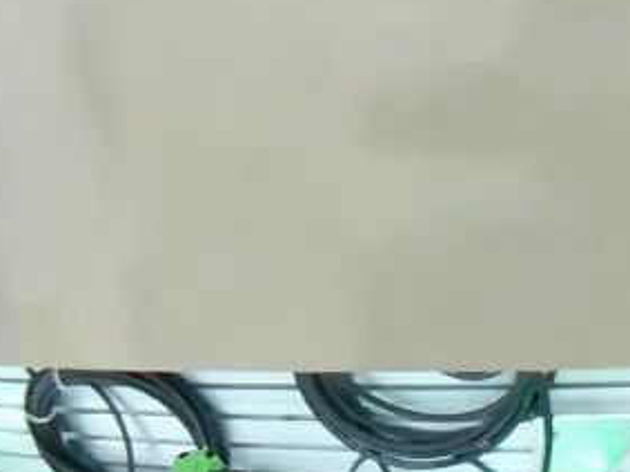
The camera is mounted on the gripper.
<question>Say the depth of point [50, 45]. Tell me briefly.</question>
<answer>0.339 m.</answer>
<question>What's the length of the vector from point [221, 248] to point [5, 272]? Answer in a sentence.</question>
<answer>It comes to 0.135 m.</answer>
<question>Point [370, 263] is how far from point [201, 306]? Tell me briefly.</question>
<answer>About 0.090 m apart.</answer>
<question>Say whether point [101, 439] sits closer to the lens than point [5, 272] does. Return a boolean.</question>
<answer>false</answer>
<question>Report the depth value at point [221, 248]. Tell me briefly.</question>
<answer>Roughly 0.361 m.</answer>
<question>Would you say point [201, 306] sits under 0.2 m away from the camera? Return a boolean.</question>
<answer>false</answer>
